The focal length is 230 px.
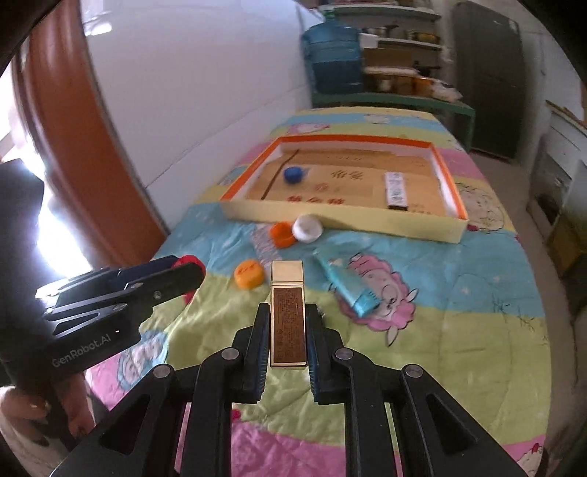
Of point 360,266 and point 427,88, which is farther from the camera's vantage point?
point 427,88

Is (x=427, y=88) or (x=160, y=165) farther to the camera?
(x=427, y=88)

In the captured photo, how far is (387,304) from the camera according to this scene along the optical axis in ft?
0.59

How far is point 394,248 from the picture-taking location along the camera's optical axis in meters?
0.22

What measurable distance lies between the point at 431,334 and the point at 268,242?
179 mm

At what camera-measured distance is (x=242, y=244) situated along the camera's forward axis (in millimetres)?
263

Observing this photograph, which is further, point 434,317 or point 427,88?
point 427,88

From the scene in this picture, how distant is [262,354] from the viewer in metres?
0.08

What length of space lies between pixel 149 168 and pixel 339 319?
0.32 m

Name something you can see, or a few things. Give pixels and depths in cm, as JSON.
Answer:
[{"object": "box", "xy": [341, 217], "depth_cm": 23.8}, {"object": "yellow cap", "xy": [250, 273], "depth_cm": 21.9}, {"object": "quilt-covered table", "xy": [477, 279], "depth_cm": 17.0}]

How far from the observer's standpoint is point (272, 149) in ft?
1.31

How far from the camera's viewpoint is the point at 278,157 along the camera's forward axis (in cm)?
41.4

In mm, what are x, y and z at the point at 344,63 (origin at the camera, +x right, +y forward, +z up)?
(259, 774, 889)

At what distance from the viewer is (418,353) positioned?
14.4cm

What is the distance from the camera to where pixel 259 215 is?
27.8 cm

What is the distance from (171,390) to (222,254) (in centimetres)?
21.2

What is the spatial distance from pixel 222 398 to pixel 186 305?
0.19 meters

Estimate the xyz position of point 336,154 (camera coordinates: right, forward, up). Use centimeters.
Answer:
(8.6, 38.3, 17.7)
